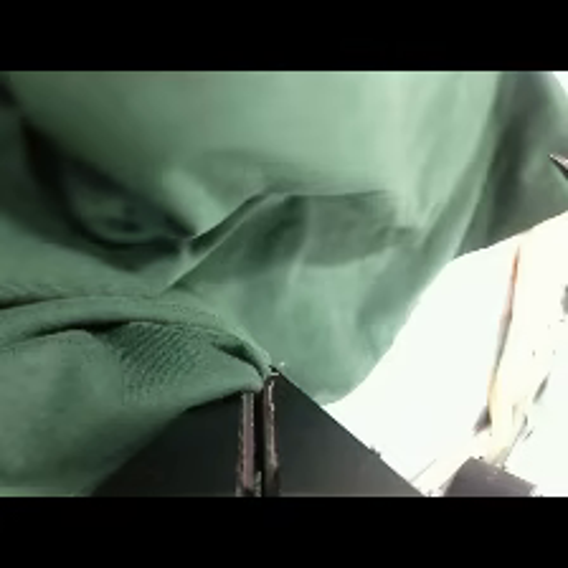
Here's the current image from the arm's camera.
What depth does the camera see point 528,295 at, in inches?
25.0 inches.

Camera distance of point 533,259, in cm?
61.9 centimetres.

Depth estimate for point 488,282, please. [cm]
54.7 centimetres.

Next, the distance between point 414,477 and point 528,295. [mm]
239 millimetres.

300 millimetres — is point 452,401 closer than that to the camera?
No.

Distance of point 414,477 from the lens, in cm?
53.3 centimetres.

